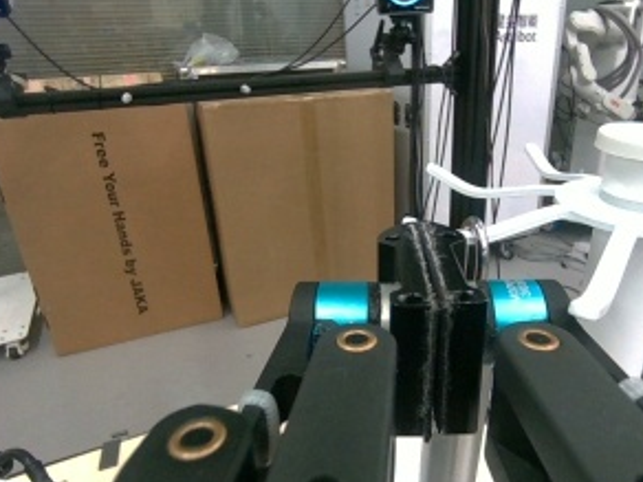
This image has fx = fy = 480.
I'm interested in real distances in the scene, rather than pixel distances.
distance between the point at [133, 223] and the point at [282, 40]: 129 centimetres
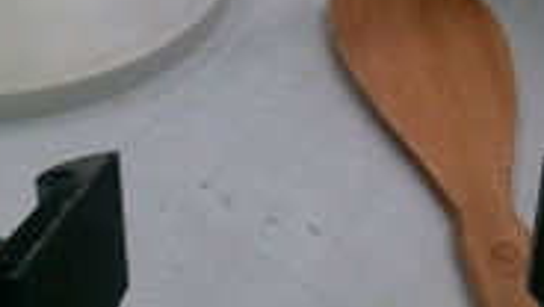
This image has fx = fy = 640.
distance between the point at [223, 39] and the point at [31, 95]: 8 centimetres
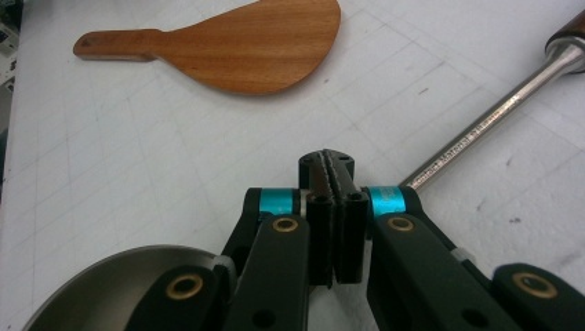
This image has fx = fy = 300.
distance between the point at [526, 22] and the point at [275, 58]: 11 centimetres
